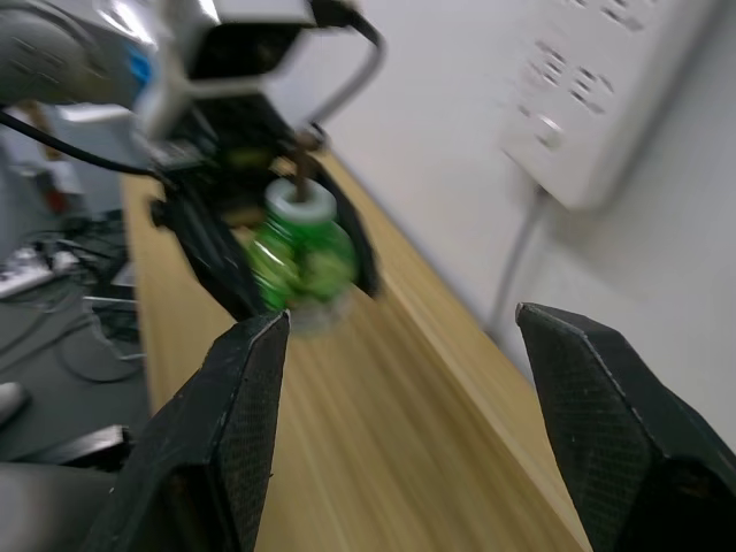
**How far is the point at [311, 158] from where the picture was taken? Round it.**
approximately 16cm

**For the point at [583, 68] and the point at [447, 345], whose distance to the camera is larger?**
the point at [447, 345]

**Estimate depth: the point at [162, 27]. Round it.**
approximately 16cm

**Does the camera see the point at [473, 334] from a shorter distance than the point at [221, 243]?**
no

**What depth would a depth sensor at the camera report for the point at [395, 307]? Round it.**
approximately 42cm

